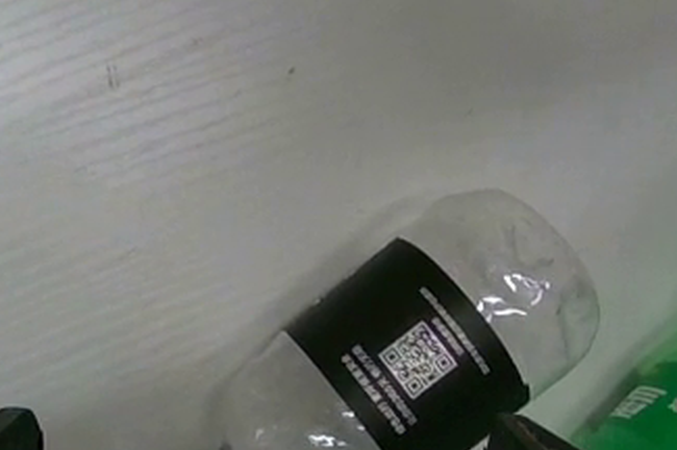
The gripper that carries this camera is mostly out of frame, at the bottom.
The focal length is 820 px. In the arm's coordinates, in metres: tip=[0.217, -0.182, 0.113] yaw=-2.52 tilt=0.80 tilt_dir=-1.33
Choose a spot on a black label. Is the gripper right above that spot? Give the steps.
Black label: pixel (398, 340)
Spot straight below the gripper: (150, 346)
Gap right in the image ≈ 0.052 m
Gap up in the image ≈ 0.008 m
Image right, in the arm's axes = (cos(yaw), sin(yaw)) = (cos(-2.52), sin(-2.52)) = (-0.813, -0.582)
Image up, in the arm's axes = (-sin(yaw), cos(yaw)) = (0.582, -0.813)
Move = gap right × image right + gap up × image up = 0.052 × (-0.813, -0.582) + 0.008 × (0.582, -0.813) = (-0.038, -0.037) m
New position = tip + move = (0.217, -0.182) + (-0.038, -0.037) = (0.179, -0.219) m
Distance to move = √((-0.038)² + (-0.037)²) = 0.053 m
Lined up (within 0.02 m)? 0.053 ≥ 0.02, so no
